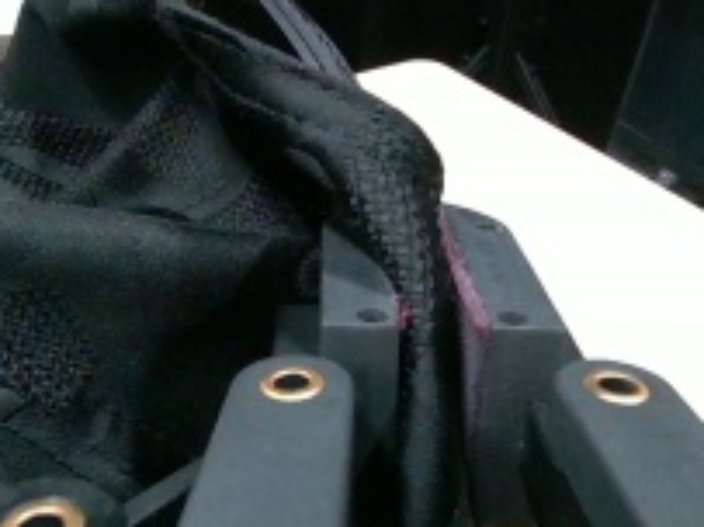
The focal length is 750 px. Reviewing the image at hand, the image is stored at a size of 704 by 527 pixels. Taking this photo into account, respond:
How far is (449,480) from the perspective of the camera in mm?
83

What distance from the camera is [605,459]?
6.1cm

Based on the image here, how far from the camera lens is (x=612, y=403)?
68 mm

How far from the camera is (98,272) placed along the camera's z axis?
0.311ft

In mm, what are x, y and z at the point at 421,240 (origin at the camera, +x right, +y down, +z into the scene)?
(9, -3, 93)

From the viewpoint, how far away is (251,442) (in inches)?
2.51

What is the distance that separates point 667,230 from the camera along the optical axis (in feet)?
1.67

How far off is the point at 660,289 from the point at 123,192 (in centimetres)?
41.6

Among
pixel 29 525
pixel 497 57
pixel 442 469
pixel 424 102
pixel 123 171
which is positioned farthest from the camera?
pixel 497 57

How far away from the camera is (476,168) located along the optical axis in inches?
22.43

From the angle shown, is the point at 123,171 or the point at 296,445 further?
the point at 123,171

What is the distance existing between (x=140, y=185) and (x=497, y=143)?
0.52 meters

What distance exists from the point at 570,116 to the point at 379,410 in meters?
1.54

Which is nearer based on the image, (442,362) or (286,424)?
(286,424)

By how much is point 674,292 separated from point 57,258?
433mm

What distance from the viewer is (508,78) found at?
1365 millimetres

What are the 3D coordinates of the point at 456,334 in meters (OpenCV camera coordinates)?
(0.012, 0.008, 0.090)

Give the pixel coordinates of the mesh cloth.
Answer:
(46, 227)
